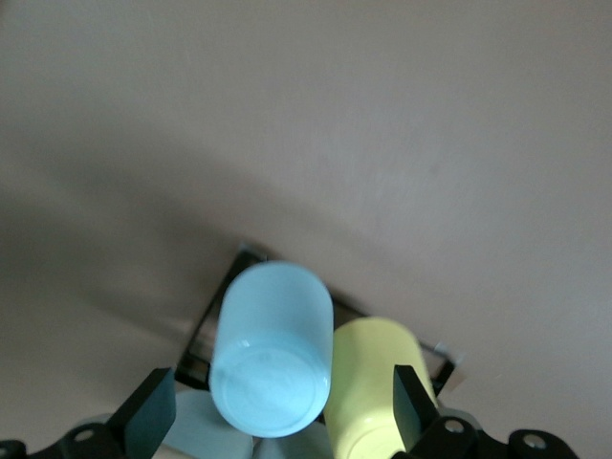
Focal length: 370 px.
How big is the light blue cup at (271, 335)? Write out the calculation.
Real span ≈ 10.1 cm
Endpoints: (265, 437), (277, 261)
Span in pixels = √((277 − 265)² + (437 − 261)²) = 176 px
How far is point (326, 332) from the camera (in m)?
0.208
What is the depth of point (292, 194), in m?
0.318
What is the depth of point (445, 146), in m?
0.322
